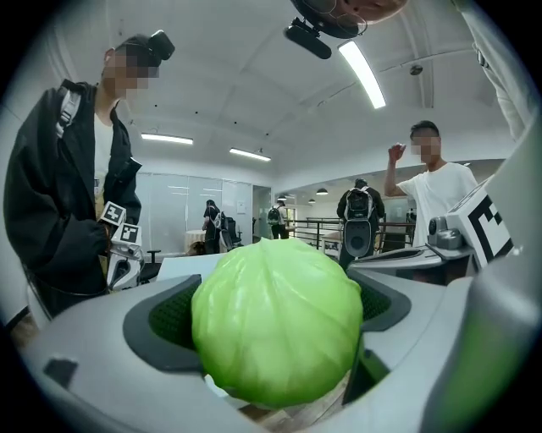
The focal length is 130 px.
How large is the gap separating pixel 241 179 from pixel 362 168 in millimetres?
3650

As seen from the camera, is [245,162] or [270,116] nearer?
[270,116]

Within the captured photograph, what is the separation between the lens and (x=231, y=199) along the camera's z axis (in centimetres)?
410.3

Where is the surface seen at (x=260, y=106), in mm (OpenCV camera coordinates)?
(-272, -2501, 2405)

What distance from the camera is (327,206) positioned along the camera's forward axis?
4.519m

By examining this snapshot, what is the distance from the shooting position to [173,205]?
302.4cm

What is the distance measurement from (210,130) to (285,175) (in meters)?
2.917

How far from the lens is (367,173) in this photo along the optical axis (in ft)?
8.146

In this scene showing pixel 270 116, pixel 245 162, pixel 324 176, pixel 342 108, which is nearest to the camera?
pixel 342 108

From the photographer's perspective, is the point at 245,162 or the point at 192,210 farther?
the point at 245,162

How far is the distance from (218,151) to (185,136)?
1158 mm

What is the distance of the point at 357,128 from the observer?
239.6 centimetres

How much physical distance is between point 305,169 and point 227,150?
2.680 metres

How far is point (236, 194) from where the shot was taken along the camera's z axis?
421.6 cm

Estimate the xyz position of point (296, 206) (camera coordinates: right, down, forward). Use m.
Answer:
(1.076, -0.358, 5.539)

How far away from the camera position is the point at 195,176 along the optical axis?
11.101ft

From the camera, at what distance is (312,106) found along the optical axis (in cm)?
219.3

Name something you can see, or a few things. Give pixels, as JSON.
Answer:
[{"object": "cabbage", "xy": [274, 330]}]
